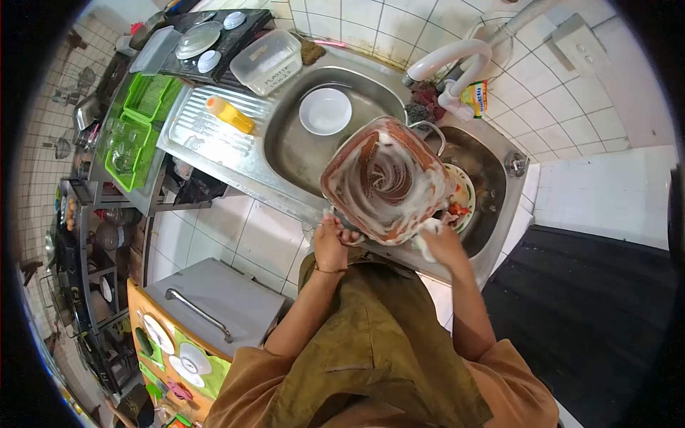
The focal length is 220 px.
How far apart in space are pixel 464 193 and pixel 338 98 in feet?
1.560

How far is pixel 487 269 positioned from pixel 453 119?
0.477 m

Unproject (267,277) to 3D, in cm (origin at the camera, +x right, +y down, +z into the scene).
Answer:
(-53.8, 39.0, 134.4)

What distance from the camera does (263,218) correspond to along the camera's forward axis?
1.360 m

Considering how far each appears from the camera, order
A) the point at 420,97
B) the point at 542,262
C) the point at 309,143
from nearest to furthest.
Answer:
the point at 420,97
the point at 309,143
the point at 542,262

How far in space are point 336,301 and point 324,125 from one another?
0.495 m

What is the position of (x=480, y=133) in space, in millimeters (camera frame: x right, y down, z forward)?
(406, -263, 551)

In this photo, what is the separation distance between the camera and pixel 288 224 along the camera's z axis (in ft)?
4.498

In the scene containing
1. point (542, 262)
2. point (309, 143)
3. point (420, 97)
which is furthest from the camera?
point (542, 262)

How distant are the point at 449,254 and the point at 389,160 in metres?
0.278

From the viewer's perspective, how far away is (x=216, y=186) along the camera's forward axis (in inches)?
28.65

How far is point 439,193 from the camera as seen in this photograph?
19.41 inches

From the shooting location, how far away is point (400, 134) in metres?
0.493

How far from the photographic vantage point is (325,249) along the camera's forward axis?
403mm

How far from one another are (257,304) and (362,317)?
0.944m

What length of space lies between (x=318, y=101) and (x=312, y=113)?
0.042 metres

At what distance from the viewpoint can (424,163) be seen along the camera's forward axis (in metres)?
0.515

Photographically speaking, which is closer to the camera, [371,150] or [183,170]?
[371,150]

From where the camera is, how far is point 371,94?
0.609 meters

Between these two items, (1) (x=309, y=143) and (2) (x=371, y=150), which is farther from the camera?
(1) (x=309, y=143)

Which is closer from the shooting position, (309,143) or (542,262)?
(309,143)

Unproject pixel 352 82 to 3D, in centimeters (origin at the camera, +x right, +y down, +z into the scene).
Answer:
(1.0, -42.2, 58.9)

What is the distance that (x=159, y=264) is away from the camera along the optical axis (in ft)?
4.351
